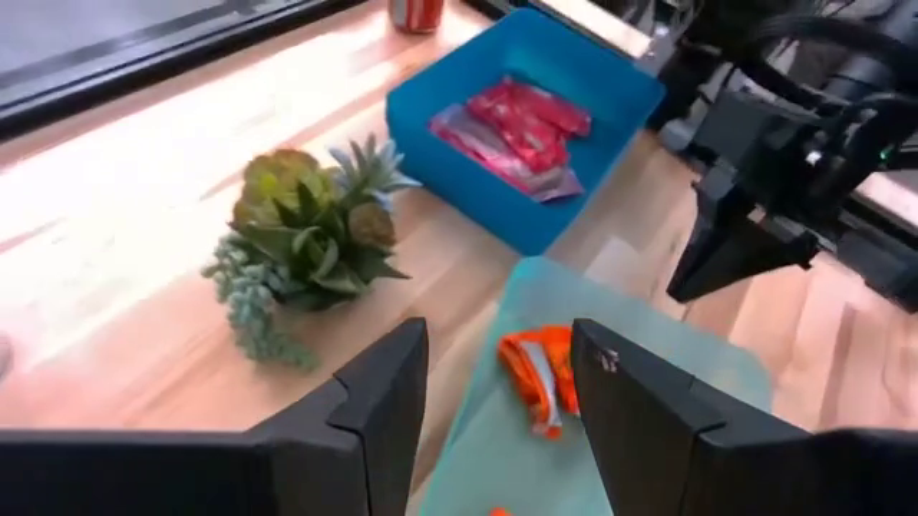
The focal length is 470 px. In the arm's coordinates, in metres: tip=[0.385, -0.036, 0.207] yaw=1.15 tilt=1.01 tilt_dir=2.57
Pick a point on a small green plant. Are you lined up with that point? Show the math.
Small green plant: at (304, 251)
Going straight down, the gripper lands at: (397, 502)
Error right in the image ~ -0.071 m
Error up in the image ~ 0.109 m
Image right, in the arm's axes = (cos(yaw), sin(yaw)) = (cos(1.15), sin(1.15)) = (0.408, 0.913)
Image up, in the arm's axes = (-sin(yaw), cos(yaw)) = (-0.913, 0.408)
Move = error right * image right + error up * image up = -0.071 * (0.408, 0.913) + 0.109 * (-0.913, 0.408) = (-0.128, -0.020) m
New position = tip + move = (0.385, -0.036) + (-0.128, -0.020) = (0.257, -0.056) m
Length of the move = sqrt((-0.128)**2 + (-0.020)**2) = 0.130 m
Lined up (within 0.02 m)? 0.130 >= 0.02, so no
